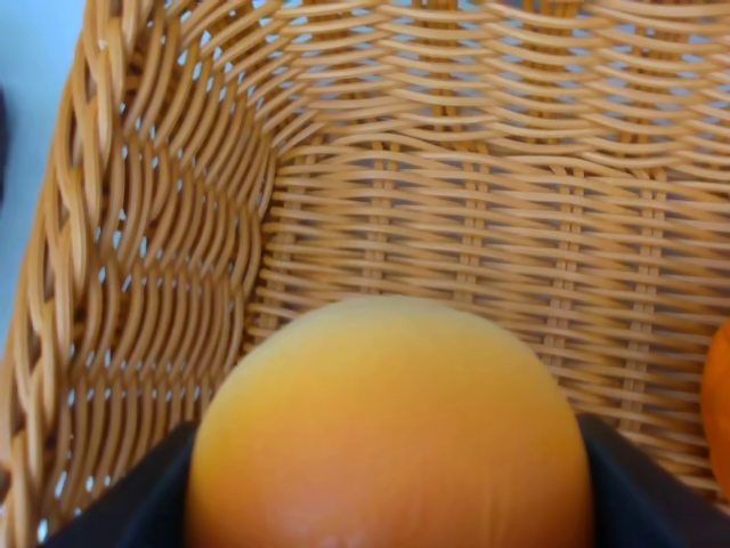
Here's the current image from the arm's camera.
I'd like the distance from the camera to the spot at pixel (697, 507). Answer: 9.4 centimeters.
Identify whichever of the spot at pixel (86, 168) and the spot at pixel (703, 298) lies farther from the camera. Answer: The spot at pixel (703, 298).
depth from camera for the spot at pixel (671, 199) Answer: 19.4 centimeters.
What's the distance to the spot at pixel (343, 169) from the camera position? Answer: 20.2 centimeters.
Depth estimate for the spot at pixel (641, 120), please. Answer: 18.5 centimeters.
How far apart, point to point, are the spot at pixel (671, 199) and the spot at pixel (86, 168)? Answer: 15.0 centimeters.
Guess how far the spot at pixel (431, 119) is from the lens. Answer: 19.3 centimeters.
